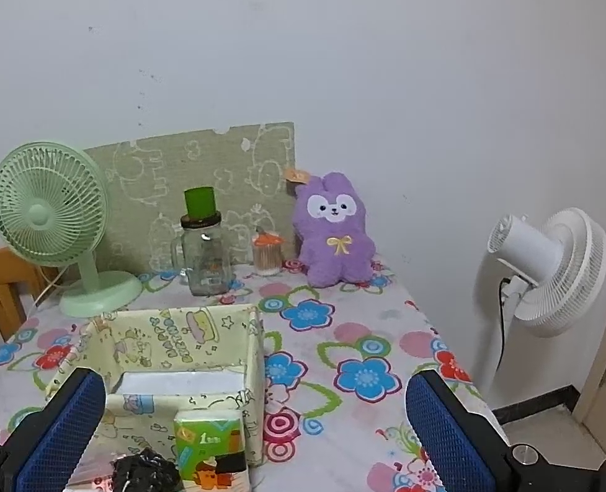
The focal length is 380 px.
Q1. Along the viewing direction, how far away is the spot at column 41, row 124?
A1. 63.6 cm.

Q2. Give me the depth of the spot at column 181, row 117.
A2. The spot at column 181, row 117 sits about 68.7 cm away.

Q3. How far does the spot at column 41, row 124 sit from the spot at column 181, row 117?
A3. Around 31.3 cm.

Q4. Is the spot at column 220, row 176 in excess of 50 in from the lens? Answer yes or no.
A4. No

